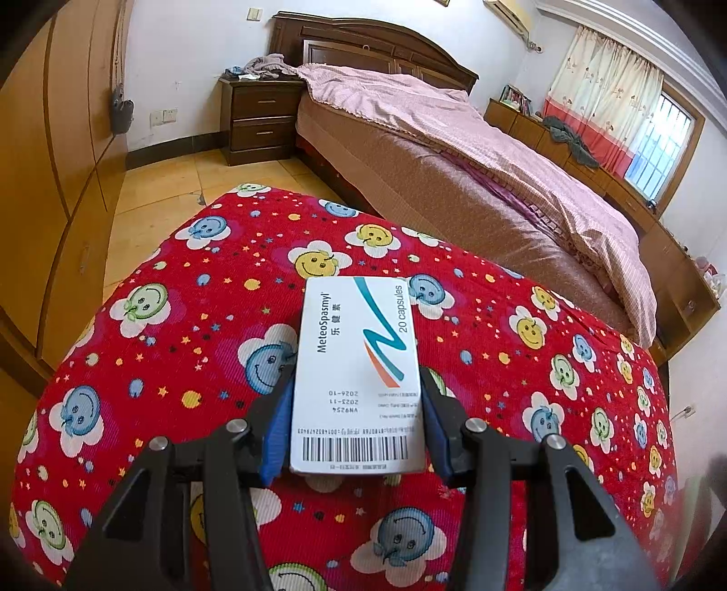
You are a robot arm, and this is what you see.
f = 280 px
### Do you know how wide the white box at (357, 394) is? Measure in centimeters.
4.7 cm

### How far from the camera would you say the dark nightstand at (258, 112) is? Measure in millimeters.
1174 mm

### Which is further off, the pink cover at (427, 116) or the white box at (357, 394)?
The pink cover

